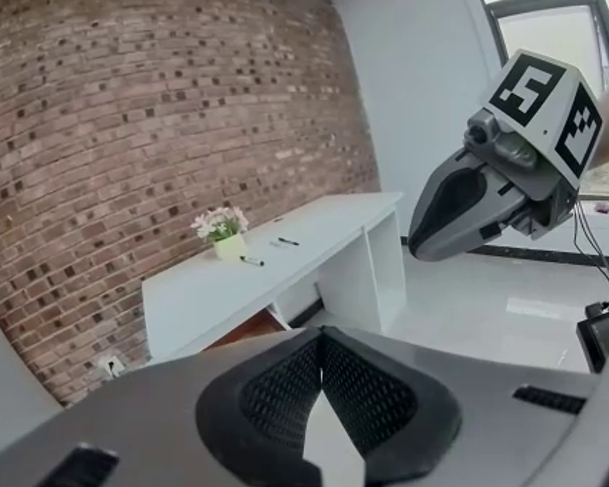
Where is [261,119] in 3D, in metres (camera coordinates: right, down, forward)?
(-0.265, -0.725, 1.150)

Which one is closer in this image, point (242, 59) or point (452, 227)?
point (452, 227)

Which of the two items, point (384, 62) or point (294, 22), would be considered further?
point (384, 62)

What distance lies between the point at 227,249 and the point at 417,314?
44.97 inches

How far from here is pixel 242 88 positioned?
103.9cm

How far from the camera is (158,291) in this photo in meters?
0.753

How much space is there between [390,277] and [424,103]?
4.437 feet

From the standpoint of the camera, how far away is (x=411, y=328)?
1.141 m

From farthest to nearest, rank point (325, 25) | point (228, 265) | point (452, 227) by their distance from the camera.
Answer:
point (325, 25) > point (228, 265) > point (452, 227)

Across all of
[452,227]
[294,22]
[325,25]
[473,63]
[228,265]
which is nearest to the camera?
[452,227]

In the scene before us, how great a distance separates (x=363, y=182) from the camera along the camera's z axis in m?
1.796

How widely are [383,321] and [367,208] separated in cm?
65.8

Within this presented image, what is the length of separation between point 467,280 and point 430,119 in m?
1.257

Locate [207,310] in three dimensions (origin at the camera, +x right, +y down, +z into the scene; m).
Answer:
(-0.267, 0.186, 0.573)

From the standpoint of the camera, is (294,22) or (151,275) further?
(294,22)

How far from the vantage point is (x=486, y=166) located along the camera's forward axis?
0.478ft

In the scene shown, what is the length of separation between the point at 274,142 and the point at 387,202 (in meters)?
0.761

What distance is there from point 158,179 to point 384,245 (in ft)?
4.170

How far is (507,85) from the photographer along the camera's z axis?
10.3 centimetres

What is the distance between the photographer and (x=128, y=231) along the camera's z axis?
847mm

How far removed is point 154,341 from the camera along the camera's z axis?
0.483 m

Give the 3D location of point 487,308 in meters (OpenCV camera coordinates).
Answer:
(1.088, 0.427, 1.045)

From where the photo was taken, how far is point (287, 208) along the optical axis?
4.455 ft
